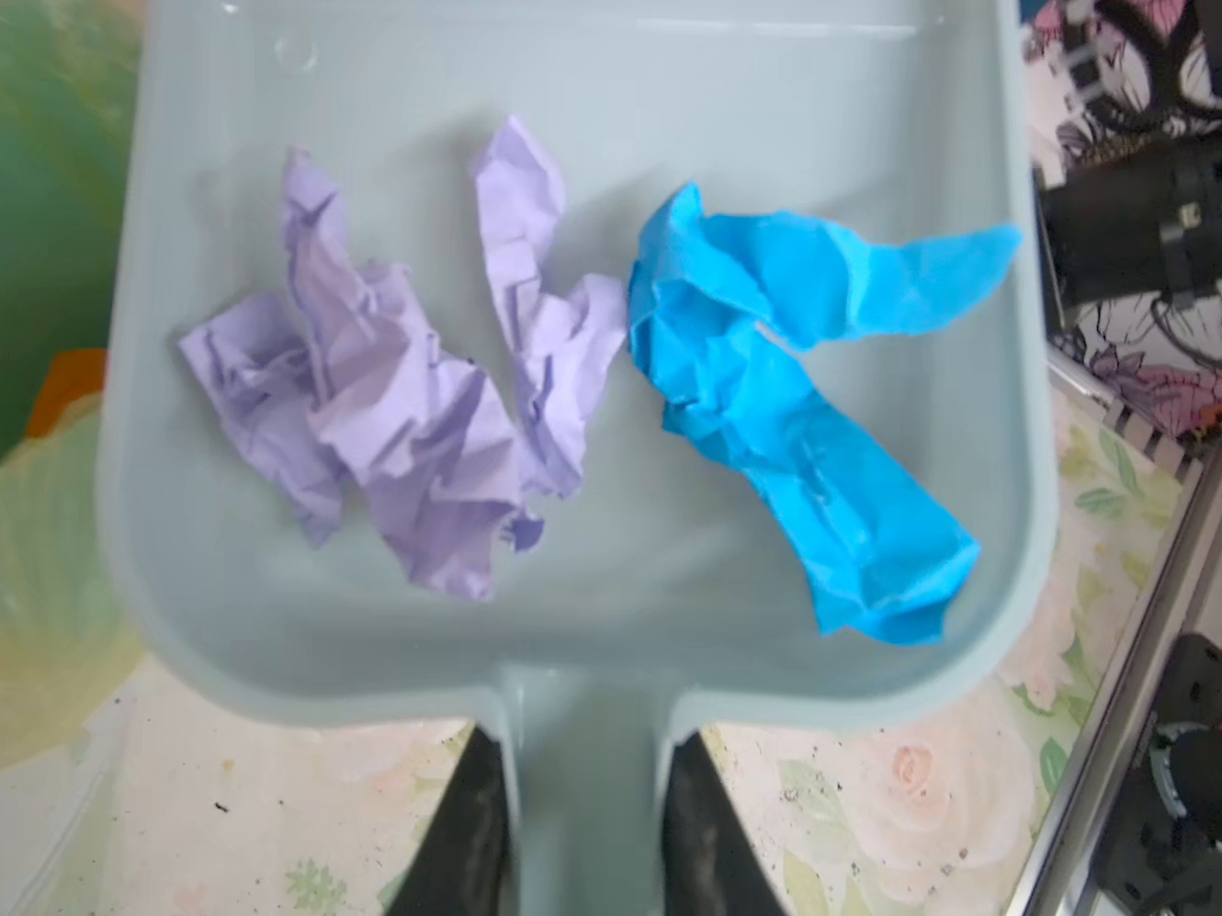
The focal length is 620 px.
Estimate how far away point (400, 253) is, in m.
0.119
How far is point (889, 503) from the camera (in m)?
0.100
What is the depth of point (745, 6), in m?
0.121
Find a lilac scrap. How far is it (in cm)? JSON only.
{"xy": [566, 333], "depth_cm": 10.9}
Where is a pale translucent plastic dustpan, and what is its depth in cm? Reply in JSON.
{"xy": [805, 76], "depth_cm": 12.2}
